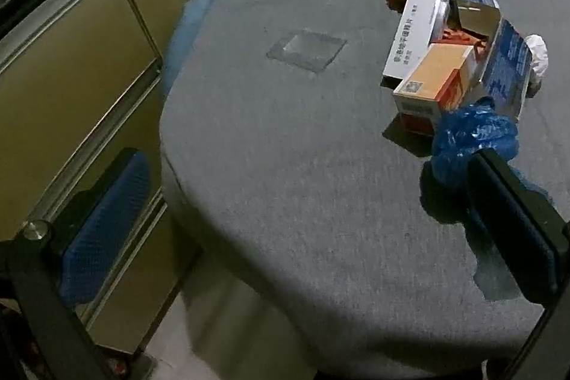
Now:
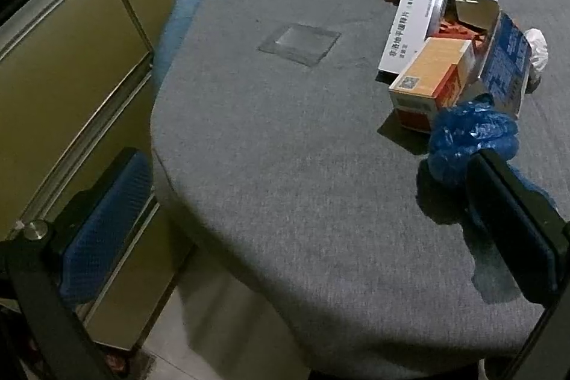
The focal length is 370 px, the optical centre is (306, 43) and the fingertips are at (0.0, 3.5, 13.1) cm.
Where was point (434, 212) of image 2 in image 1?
[436, 212]
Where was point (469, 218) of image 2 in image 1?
[470, 219]
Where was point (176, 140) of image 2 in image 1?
[185, 144]
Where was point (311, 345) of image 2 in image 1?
[316, 346]
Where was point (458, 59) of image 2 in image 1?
[460, 64]
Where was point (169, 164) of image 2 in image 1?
[178, 168]
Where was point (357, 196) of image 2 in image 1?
[362, 198]
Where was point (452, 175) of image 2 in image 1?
[454, 176]
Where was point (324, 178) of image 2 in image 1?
[330, 181]
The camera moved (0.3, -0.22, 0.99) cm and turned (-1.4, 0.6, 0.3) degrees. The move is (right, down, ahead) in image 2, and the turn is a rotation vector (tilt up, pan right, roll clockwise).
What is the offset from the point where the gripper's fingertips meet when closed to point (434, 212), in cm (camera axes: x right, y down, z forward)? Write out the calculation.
In image 1: (436, 212)
Lens distortion: too large to triangulate
Depth ≈ 24.8 cm
Right of the camera ≈ 9.7 cm
Down from the camera ≈ 12.8 cm
From the fingertips = (right, down, depth) − fingertips = (9.7, 12.8, 24.8) − (0.0, 3.5, 13.1) = (9.7, 9.3, 11.7) cm
Between the fingers? no
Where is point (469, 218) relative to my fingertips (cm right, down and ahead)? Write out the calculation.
In image 1: (470, 219)
Lens distortion: too large to triangulate
Depth ≈ 23.7 cm
Right of the camera ≈ 12.2 cm
Down from the camera ≈ 13.1 cm
From the fingertips = (right, down, depth) − fingertips = (12.2, 13.1, 23.7) − (0.0, 3.5, 13.1) = (12.2, 9.6, 10.6) cm
Between the fingers? no
